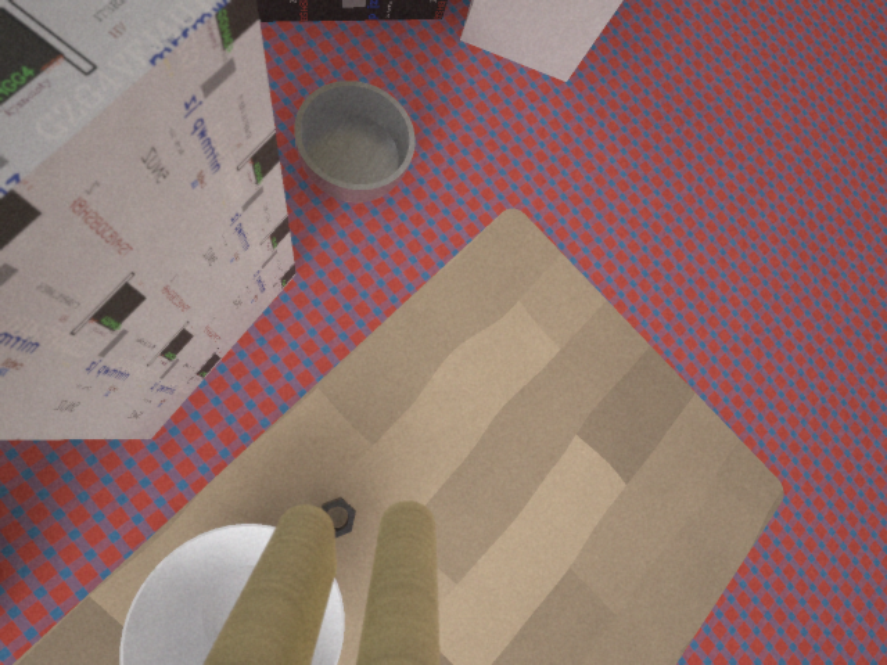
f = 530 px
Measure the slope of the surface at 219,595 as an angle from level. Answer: 0 deg.
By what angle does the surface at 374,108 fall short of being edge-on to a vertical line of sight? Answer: 9 deg.
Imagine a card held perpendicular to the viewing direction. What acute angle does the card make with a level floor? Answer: 17 deg.
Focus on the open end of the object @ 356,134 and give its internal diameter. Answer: 0.05 metres.
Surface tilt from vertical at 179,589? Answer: 40 deg.
